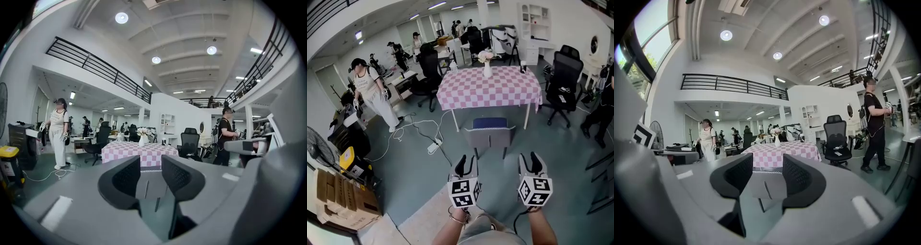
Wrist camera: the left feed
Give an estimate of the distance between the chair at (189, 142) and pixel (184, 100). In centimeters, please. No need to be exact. 510 cm
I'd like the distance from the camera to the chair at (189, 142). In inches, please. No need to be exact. 70 in
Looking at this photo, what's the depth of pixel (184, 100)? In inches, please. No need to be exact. 232 in
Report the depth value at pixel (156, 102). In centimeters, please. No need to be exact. 494 cm
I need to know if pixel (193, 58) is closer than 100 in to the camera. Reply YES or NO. NO
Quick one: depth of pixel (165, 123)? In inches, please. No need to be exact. 162 in
